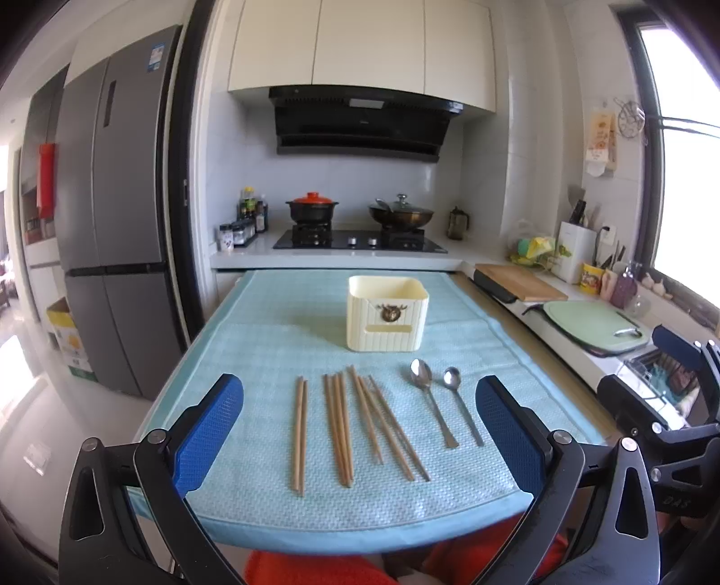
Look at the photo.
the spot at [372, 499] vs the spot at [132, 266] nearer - The spot at [372, 499]
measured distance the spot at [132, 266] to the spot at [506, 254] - 169.5 centimetres
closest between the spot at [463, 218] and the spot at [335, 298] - The spot at [335, 298]
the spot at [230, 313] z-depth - 69.5 centimetres
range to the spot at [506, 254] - 117.6 centimetres
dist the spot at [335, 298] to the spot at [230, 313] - 30.6 centimetres
